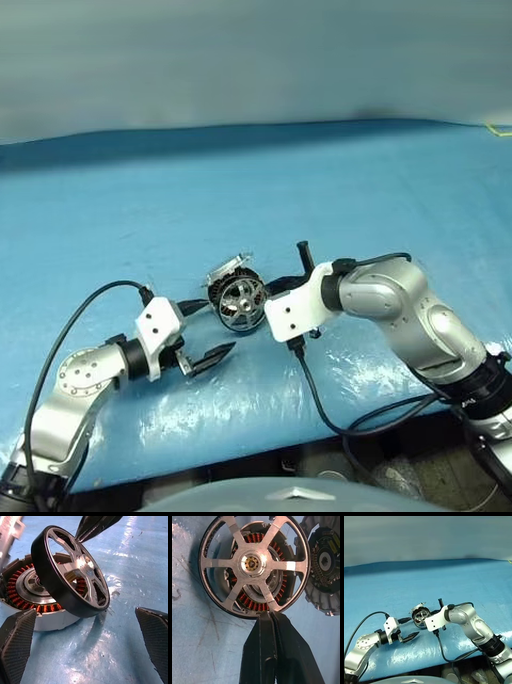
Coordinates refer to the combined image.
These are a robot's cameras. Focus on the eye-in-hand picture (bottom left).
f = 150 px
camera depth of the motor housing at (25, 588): 0.135 meters
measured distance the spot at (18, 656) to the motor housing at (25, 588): 0.078 meters
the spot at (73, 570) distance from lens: 0.111 meters
